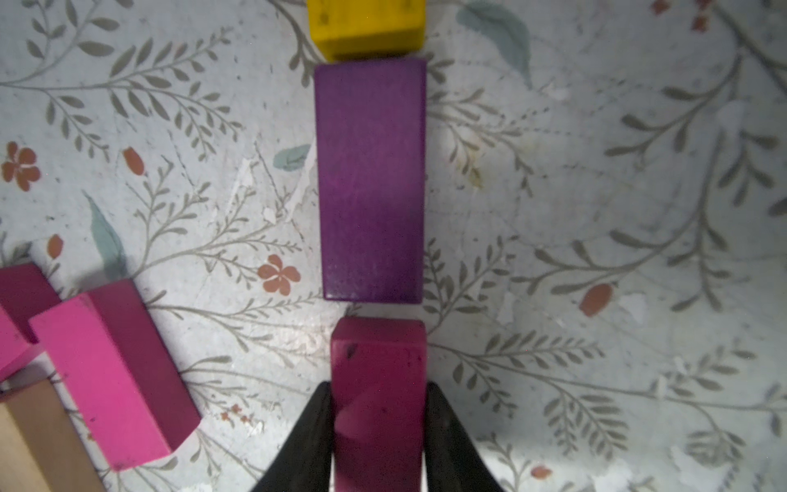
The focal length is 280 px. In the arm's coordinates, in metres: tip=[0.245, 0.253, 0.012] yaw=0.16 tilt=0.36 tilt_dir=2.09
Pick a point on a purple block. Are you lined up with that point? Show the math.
Purple block: pixel (369, 179)
Spot straight below the gripper: (382, 398)
Offset right in the picture ≈ -0.002 m
Offset up in the picture ≈ 0.068 m
Picture right, in the arm's axes = (cos(yaw), sin(yaw)) = (cos(0.16), sin(0.16)) = (0.987, 0.159)
Picture up, in the arm's axes = (-sin(yaw), cos(yaw)) = (-0.159, 0.987)
Move = offset right * picture right + offset up * picture up = -0.002 * (0.987, 0.159) + 0.068 * (-0.159, 0.987) = (-0.013, 0.067) m
New position = tip + move = (0.245, 0.253) + (-0.013, 0.067) = (0.232, 0.320) m
Distance to move = sqrt((-0.013)^2 + 0.067^2) = 0.068 m
Lined up (within 0.02 m)? 0.068 >= 0.02, so no
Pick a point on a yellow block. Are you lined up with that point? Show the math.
Yellow block: pixel (368, 26)
Spot straight below the gripper: (382, 398)
Offset right in the picture ≈ -0.002 m
Offset up in the picture ≈ 0.102 m
Picture right, in the arm's axes = (cos(yaw), sin(yaw)) = (cos(0.16), sin(0.16)) = (0.987, 0.159)
Picture up, in the arm's axes = (-sin(yaw), cos(yaw)) = (-0.159, 0.987)
Move = offset right * picture right + offset up * picture up = -0.002 * (0.987, 0.159) + 0.102 * (-0.159, 0.987) = (-0.018, 0.100) m
New position = tip + move = (0.245, 0.253) + (-0.018, 0.100) = (0.227, 0.353) m
Distance to move = sqrt((-0.018)^2 + 0.100^2) = 0.102 m
Lined up (within 0.02 m)? 0.102 >= 0.02, so no
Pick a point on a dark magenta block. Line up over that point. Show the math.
Dark magenta block: pixel (378, 362)
Spot straight below the gripper: (382, 398)
Offset right in the picture ≈ 0.000 m
Offset up in the picture ≈ 0.020 m
Picture right, in the arm's axes = (cos(yaw), sin(yaw)) = (cos(0.16), sin(0.16)) = (0.987, 0.159)
Picture up, in the arm's axes = (-sin(yaw), cos(yaw)) = (-0.159, 0.987)
Move = offset right * picture right + offset up * picture up = 0.000 * (0.987, 0.159) + 0.020 * (-0.159, 0.987) = (-0.003, 0.020) m
New position = tip + move = (0.245, 0.253) + (-0.003, 0.020) = (0.242, 0.273) m
Distance to move = sqrt((-0.003)^2 + 0.020^2) = 0.02022 m
Lined up already (within 0.02 m)? 0.02022 >= 0.02, so no
